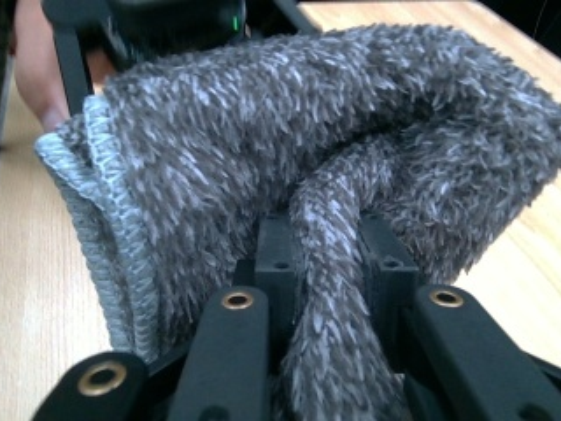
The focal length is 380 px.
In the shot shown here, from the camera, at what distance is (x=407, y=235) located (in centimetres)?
9.4

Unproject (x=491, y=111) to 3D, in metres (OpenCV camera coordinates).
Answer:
(0.051, -0.024, 0.090)

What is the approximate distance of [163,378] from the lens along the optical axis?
64 mm

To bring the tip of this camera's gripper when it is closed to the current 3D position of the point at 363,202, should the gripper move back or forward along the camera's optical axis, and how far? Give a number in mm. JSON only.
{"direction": "back", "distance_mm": 18}

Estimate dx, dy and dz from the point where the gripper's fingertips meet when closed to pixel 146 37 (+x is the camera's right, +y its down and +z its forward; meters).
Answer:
(-0.055, -0.063, 0.014)

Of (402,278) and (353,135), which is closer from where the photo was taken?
(402,278)

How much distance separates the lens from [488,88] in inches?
3.51

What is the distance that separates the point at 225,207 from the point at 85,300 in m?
0.162

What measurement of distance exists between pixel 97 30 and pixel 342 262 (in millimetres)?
115

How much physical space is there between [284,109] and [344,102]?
0.048 ft

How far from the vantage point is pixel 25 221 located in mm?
235

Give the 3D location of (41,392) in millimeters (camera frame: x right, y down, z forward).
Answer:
(-111, 84, 178)

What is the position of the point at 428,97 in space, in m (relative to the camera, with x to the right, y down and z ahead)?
(0.037, -0.028, 0.093)

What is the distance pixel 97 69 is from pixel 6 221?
0.143m

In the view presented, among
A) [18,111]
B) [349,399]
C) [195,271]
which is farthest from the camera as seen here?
[18,111]

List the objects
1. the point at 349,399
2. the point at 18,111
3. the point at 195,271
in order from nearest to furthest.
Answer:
the point at 349,399, the point at 195,271, the point at 18,111

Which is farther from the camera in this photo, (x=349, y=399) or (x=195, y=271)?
(x=195, y=271)

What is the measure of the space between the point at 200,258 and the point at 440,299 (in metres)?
0.049

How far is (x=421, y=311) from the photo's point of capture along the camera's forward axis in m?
0.065

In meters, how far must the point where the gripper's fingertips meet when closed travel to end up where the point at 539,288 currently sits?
0.211

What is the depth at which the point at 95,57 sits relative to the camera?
14.1cm

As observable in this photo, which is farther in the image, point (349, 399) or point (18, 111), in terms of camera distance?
point (18, 111)

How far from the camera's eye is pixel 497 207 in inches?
3.65

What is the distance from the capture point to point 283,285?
0.073m

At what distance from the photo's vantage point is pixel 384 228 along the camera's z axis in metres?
0.086

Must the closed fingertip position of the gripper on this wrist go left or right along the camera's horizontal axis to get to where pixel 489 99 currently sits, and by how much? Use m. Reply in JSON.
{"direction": "right", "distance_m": 0.039}

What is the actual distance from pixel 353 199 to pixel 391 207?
0.012 meters
